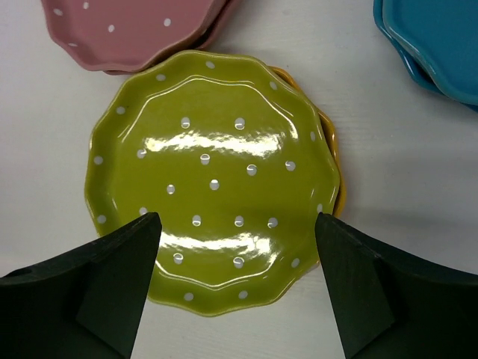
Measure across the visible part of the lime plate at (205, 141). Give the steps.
Actual size ≈ 18.7 cm
Edges: (133, 76), (294, 281)
Apparent size = sqrt((294 - 133)^2 + (281 - 76)^2) = 261 px
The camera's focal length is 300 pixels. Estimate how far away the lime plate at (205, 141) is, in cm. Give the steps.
Depth = focal length * actual size / apparent size = 300 * 18.7 / 261 = 21.5 cm
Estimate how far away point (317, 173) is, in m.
0.201
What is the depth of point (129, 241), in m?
0.111
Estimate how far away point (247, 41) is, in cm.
23.4
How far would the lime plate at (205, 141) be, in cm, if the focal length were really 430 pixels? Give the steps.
Depth = focal length * actual size / apparent size = 430 * 18.7 / 261 = 30.8 cm
